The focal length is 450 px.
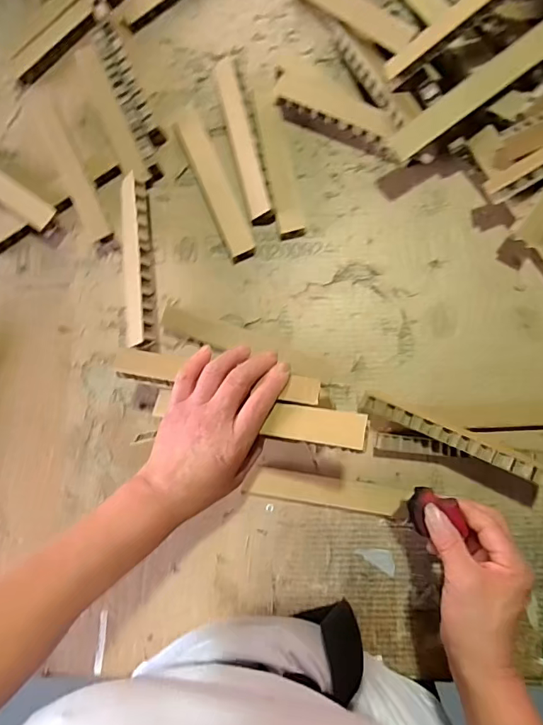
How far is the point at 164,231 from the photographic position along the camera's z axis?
550mm

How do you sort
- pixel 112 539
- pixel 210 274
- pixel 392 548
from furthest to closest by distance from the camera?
pixel 210 274, pixel 392 548, pixel 112 539

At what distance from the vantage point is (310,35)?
1.863 feet

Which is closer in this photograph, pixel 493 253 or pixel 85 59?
pixel 493 253

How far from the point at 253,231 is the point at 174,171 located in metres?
0.135

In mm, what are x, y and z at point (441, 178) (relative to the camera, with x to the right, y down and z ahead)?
(198, -215, 523)

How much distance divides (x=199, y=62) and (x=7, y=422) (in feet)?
1.685

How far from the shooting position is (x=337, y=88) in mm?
536

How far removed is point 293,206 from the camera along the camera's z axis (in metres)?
0.524

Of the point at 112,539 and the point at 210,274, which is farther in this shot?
the point at 210,274

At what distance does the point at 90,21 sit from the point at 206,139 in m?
0.238

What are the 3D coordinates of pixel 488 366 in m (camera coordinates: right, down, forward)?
(0.241, 0.005, 0.496)

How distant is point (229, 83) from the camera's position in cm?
53.3

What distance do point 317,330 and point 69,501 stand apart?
347mm

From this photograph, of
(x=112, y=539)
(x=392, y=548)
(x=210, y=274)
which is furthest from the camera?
(x=210, y=274)

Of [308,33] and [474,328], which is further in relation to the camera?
[308,33]

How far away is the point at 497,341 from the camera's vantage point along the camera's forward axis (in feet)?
1.633

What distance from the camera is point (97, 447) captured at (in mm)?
521

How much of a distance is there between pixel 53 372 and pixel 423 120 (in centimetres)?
50.2

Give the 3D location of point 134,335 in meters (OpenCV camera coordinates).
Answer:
(-0.147, -0.029, 0.481)

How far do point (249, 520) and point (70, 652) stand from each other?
243 millimetres

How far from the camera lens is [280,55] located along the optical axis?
56.8cm

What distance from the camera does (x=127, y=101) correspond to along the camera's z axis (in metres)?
0.549
